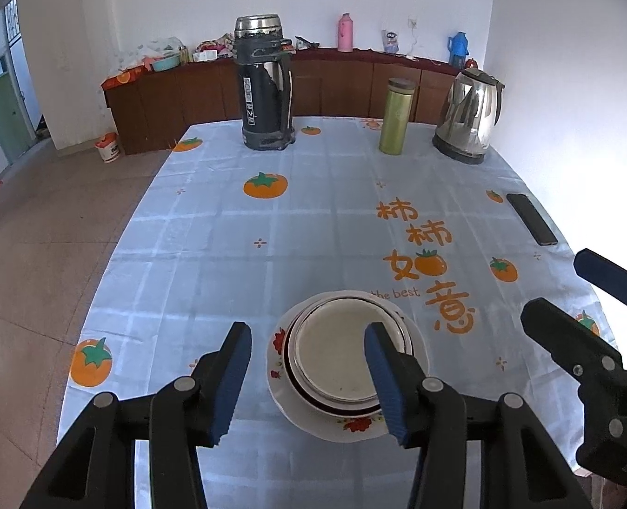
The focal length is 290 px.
**Estimate the real-world distance between point [139, 406] and point [383, 51].**
281 cm

**Which is the more distant of point [67, 316] and point [330, 93]?**
point [330, 93]

**For point [442, 200] and point [139, 406], whose distance to the camera is larger?**
point [442, 200]

